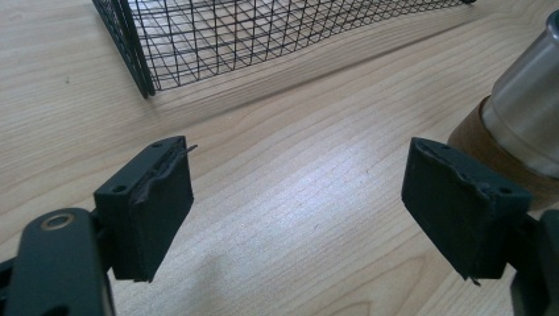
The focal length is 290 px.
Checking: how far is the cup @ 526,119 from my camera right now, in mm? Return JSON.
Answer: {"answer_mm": 135}
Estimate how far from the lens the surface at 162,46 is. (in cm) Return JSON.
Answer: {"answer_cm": 21.6}
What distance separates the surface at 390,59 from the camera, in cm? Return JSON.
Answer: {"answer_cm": 24.3}
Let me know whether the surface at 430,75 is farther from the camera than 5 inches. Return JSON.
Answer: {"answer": true}
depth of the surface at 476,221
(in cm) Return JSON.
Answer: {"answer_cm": 7.2}
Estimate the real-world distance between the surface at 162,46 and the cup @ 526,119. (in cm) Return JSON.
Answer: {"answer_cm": 23.2}
